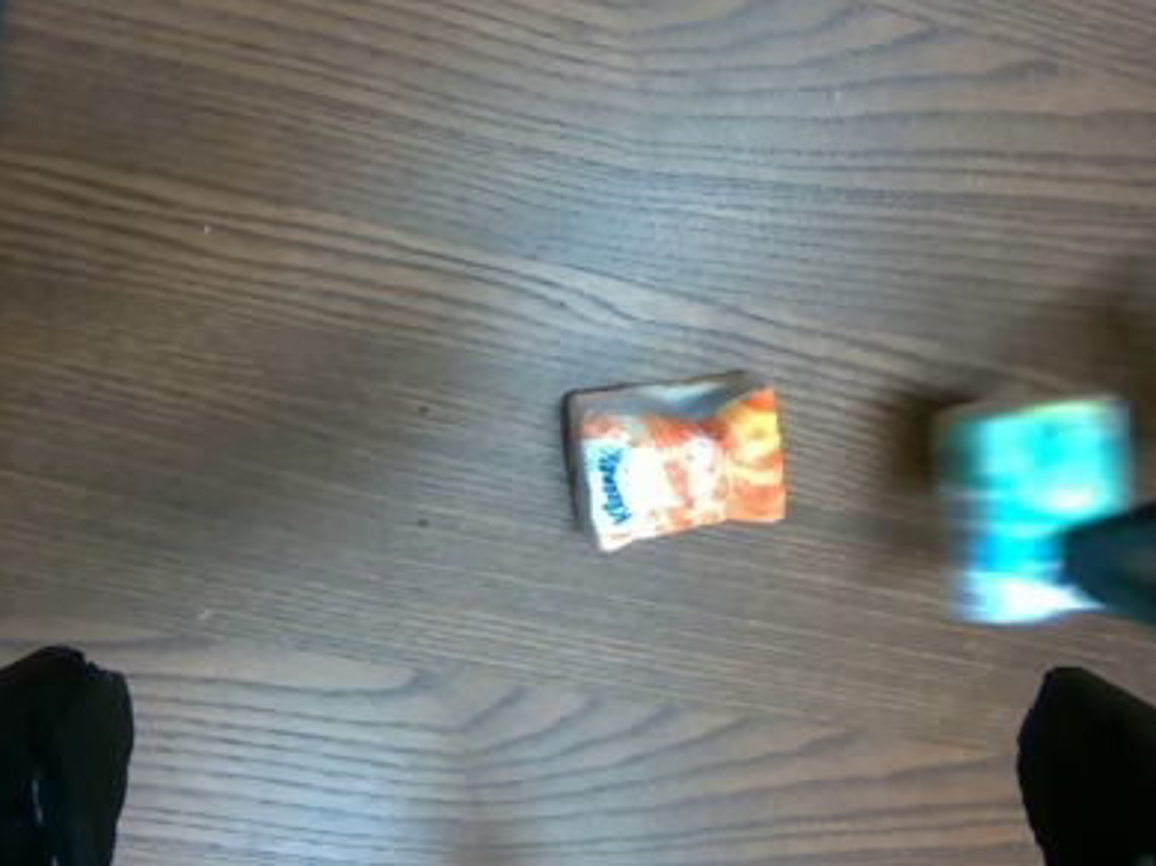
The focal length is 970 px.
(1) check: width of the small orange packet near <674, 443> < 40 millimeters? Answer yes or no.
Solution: no
